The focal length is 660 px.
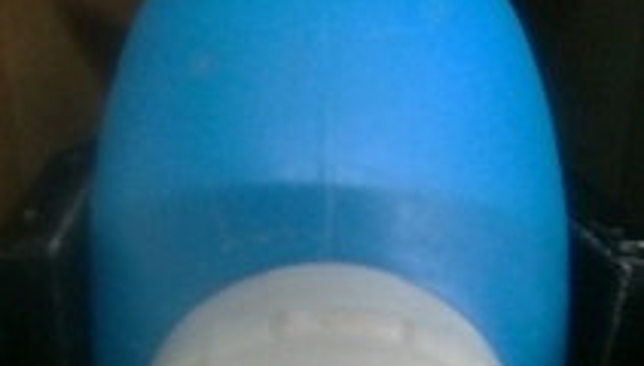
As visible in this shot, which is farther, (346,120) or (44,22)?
(44,22)

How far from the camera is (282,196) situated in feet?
0.23

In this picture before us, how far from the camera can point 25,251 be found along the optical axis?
67 millimetres

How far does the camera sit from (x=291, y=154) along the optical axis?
0.07 meters

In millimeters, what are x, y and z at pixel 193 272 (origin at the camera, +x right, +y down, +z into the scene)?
(-14, 10, 71)

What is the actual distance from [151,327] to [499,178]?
0.04 metres

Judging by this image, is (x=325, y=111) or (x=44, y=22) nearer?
(x=325, y=111)

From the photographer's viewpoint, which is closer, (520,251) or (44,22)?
(520,251)

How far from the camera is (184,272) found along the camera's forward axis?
0.233 feet

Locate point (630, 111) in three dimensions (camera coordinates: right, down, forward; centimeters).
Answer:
(4.0, -1.0, 9.3)

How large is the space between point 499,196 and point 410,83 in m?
0.02

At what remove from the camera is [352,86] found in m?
0.07

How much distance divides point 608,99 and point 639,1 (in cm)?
1.7

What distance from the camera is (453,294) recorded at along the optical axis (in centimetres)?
7.2

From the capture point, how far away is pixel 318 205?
0.07 meters

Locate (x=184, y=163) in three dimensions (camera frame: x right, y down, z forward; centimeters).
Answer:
(-1.5, -0.2, 7.1)

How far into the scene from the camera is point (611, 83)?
109mm

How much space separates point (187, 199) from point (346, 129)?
1.9 centimetres

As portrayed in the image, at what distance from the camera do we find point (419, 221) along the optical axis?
7.1cm

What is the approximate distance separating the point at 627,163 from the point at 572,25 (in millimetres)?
43
